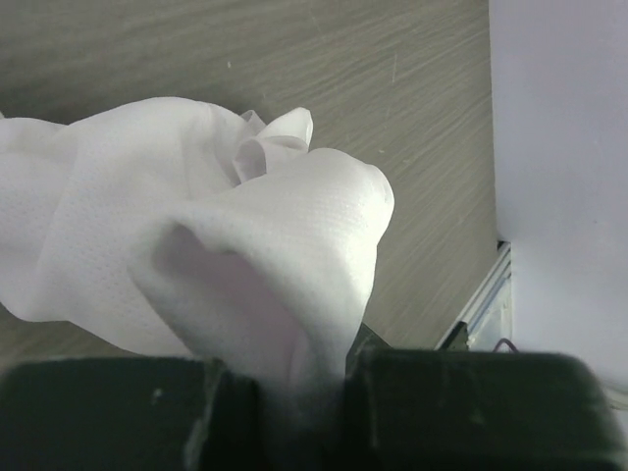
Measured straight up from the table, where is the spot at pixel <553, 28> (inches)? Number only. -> 2.5
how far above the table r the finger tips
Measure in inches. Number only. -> 4.8
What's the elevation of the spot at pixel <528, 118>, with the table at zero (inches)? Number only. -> 1.5
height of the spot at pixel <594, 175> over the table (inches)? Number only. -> 5.0
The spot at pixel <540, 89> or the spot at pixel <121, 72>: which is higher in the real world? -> spot at pixel <540, 89>
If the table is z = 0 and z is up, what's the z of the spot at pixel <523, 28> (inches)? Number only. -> 1.2
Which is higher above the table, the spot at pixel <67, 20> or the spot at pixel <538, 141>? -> spot at pixel <538, 141>
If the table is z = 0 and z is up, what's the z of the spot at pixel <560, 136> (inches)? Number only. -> 3.2
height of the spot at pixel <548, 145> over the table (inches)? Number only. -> 2.6
